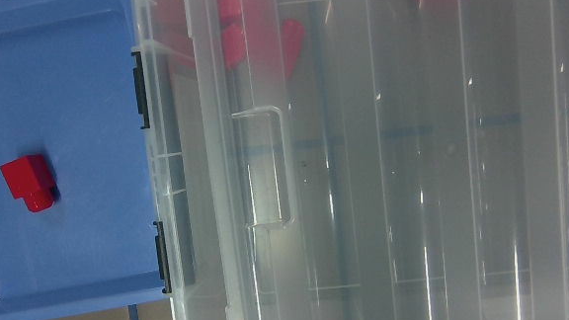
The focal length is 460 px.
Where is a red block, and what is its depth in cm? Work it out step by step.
Pixel: (29, 184)
Edges: (20, 157), (43, 210)
Size in the image = √((43 − 20)² + (210 − 157)²) = 58 px
Physical size ≈ 5.8 cm
Distance = focal length × physical size ÷ size in the image = 460 × 5.8 ÷ 58 = 46.0 cm
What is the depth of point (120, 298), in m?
0.47
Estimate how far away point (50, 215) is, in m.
0.50
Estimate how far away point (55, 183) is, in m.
0.49
